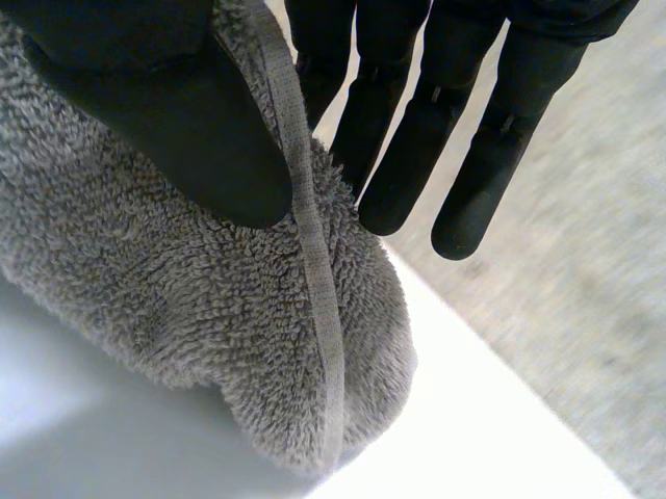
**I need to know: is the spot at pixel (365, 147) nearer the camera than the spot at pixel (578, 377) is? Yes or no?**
Yes

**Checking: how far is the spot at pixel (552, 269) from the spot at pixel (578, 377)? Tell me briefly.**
My estimate is 148mm.

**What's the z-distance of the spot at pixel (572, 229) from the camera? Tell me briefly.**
It's about 538mm away.

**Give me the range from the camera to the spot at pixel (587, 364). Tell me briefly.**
Close to 537mm.

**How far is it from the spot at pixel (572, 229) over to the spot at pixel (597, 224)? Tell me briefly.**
Around 29mm.

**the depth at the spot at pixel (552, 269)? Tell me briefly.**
It's about 550mm away.

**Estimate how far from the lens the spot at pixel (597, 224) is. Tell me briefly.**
I'd estimate 525mm.

